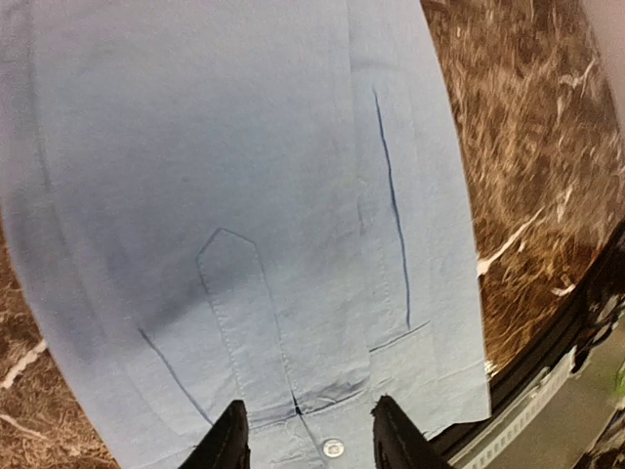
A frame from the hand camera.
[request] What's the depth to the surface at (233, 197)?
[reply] 14.9 cm
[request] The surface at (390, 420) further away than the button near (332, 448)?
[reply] nope
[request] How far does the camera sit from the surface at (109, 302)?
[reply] 13.5 cm
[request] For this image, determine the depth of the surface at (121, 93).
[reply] 12.5 cm
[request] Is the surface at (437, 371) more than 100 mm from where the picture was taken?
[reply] yep
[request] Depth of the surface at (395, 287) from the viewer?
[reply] 18.4 cm
